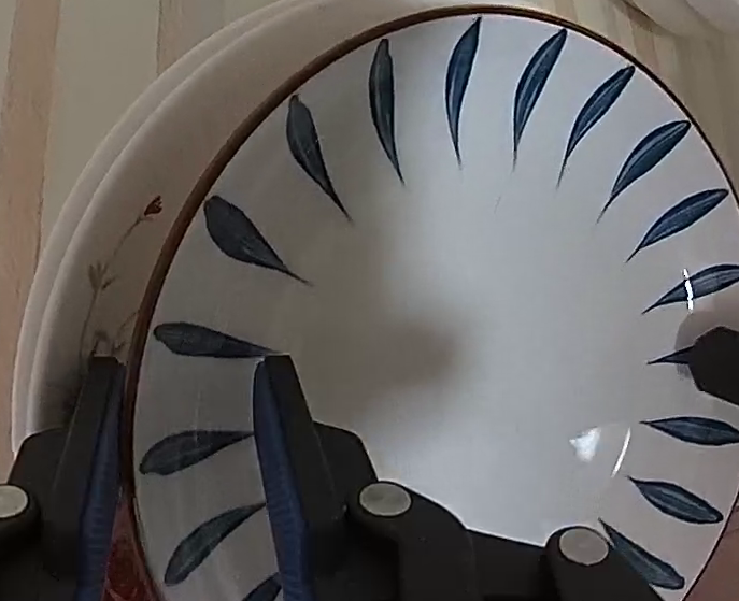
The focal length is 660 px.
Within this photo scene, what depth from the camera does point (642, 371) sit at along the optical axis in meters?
0.187

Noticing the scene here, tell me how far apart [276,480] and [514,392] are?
0.354ft

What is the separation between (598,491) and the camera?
183mm

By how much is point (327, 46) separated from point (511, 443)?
0.118m

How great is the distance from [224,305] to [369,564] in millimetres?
64

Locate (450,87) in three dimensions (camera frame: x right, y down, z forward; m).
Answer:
(0.021, -0.049, 0.150)

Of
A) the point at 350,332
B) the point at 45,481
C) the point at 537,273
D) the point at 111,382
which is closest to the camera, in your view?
the point at 45,481

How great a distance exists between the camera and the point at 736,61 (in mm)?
271

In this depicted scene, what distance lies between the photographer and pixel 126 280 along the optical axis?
0.108 m

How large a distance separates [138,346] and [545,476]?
128 millimetres

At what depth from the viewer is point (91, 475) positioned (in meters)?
0.081

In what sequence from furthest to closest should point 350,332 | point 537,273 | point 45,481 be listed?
point 537,273, point 350,332, point 45,481

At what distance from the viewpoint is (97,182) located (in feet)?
0.356

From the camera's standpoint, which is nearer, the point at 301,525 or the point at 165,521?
the point at 301,525

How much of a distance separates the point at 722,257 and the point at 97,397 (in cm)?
16.7

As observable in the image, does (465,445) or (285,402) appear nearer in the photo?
(285,402)

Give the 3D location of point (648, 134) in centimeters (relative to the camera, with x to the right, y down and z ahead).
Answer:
(8.0, -4.1, 16.8)

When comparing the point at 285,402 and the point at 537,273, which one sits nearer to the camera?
the point at 285,402

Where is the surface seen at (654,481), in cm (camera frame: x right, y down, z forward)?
(8.7, 5.5, 17.9)

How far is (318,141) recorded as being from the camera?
13.4 cm

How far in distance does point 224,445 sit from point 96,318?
3.7 centimetres

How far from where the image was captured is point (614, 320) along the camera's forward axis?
0.188 m

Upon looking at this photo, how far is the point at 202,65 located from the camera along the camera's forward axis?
0.378 ft
